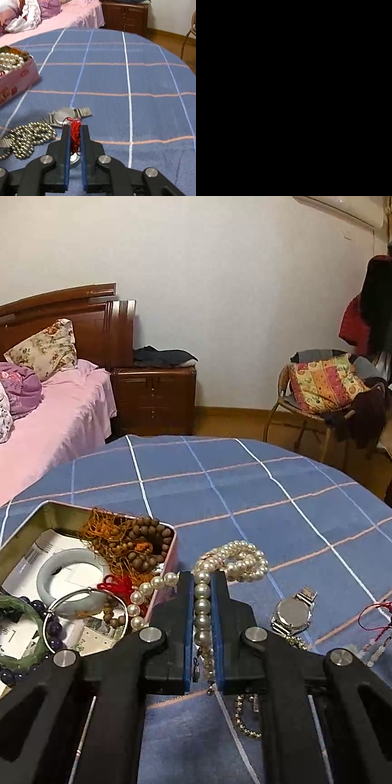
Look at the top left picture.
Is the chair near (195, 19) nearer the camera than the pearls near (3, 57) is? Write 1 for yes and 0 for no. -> 0
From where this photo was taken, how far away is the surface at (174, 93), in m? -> 0.243 m.
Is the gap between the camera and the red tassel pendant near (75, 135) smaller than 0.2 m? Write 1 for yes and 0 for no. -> 1
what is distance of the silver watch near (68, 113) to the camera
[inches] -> Maybe 8.5 in.
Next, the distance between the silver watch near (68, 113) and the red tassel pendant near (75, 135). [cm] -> Estimated: 10.4 cm.
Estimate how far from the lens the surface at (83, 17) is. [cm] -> It's 119.2 cm away.
